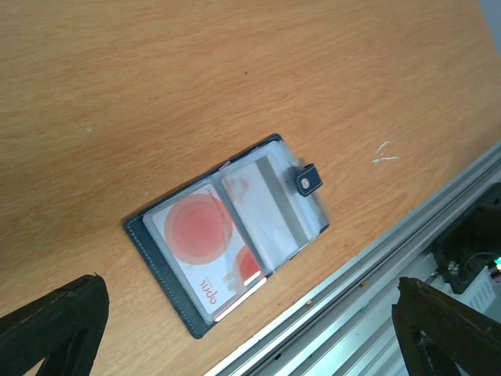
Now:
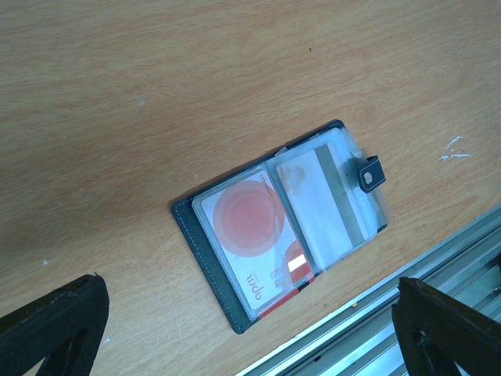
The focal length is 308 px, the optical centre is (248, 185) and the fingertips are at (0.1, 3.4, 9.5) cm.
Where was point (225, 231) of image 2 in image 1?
[177, 242]
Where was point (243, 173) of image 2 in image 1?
[191, 187]
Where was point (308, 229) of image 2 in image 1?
[256, 235]
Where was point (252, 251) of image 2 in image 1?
[204, 259]
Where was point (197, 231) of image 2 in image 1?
[150, 245]
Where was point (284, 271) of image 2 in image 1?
[236, 275]
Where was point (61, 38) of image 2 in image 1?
[4, 74]
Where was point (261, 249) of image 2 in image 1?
[212, 256]
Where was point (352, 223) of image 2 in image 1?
[296, 226]
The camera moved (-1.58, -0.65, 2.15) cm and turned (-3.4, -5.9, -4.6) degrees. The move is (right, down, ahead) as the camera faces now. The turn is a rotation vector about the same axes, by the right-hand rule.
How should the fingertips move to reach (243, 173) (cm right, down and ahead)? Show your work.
Same point in image 1: (191, 187)
Lens distortion: small
With the camera's turn undone = (191, 187) rotated by (3.4, 5.9, 4.6) degrees = (224, 166)
Disparity in x = 224 - 243 = -19 px
Pixels from centre = 224 - 248 = -24 px
Depth = (focal length * move right - pixels from centre * move ahead) / disparity = (308 * (-1.58) - (-24) * 2.15) / (-19) = (-486.64 - (-51.6)) / (-19) = -435.04 / (-19) = 22.9 cm
Right of the camera = (x - centre x) * depth / focal length = (243 - 248) * 22.9 / 308 = -0.4 cm
Down from the camera = (y - centre y) * depth / focal length = (173 - 185) * 22.9 / 308 = -0.9 cm
Offset = (right, down, depth) - fingertips = (-0.4, -0.9, 22.9) - (0.1, 3.4, 9.5) = (-0.5, -4.3, 13.4) cm
If I closed now, would that point be between the fingertips? no
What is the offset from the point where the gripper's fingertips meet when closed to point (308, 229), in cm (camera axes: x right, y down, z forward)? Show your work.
Same point in image 1: (256, 235)
Lens distortion: small
With the camera's turn undone = (256, 235) rotated by (3.4, 5.9, 4.6) degrees = (284, 218)
Disparity in x = 284 - 308 = -24 px
Pixels from centre = 284 - 248 = 36 px
Depth = (focal length * move right - pixels from centre * move ahead) / disparity = (308 * (-1.58) - 36 * 2.15) / (-24) = (-486.64 - 77.4) / (-24) = -564.04 / (-24) = 23.5 cm
Right of the camera = (x - centre x) * depth / focal length = (308 - 248) * 23.5 / 308 = 4.6 cm
Down from the camera = (y - centre y) * depth / focal length = (229 - 185) * 23.5 / 308 = 3.4 cm
Offset = (right, down, depth) - fingertips = (4.6, 3.4, 23.5) - (0.1, 3.4, 9.5) = (4.5, 0.0, 14.0) cm
If I closed now, would that point be between the fingertips? no
